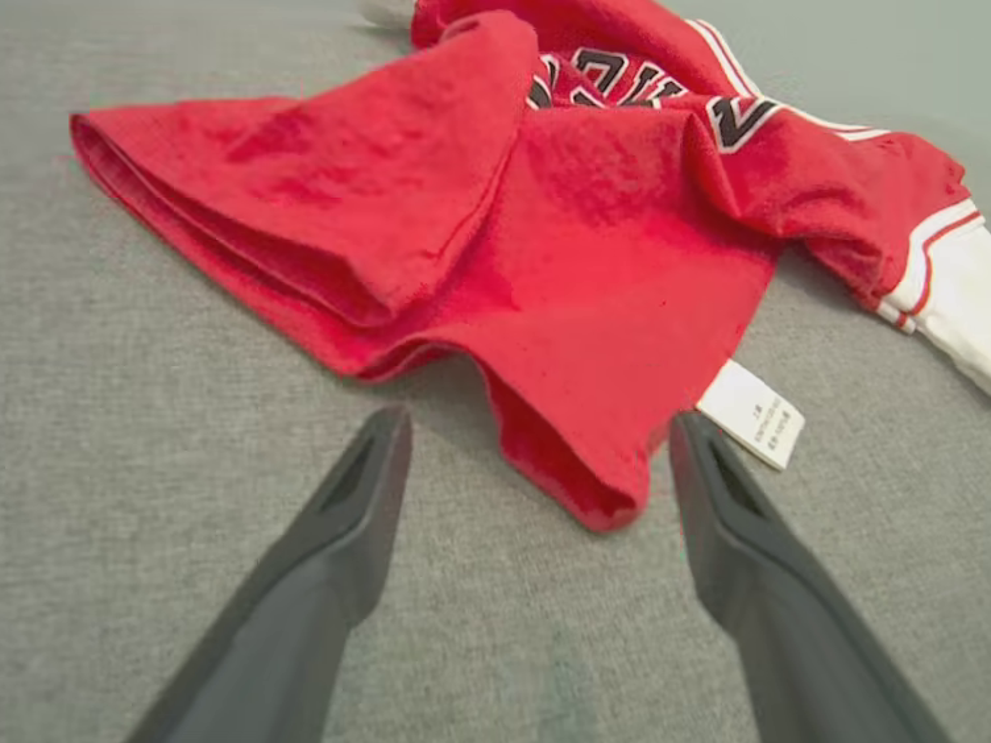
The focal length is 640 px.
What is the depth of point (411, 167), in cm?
19.6
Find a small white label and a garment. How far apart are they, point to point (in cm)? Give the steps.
Small white label: at (742, 403), depth ~ 19.8 cm
Garment: at (526, 206), depth ~ 21.3 cm
Difference in the image plane ~ 9.3 cm
Depth difference = 21.3 - 19.8 = 1.5 cm
Straight-line distance = sqrt(difference in the image plane**2 + depth difference**2) = sqrt(9.3**2 + 1.5**2) = 9.4 cm
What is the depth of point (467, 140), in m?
0.194
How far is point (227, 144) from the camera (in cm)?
19.7
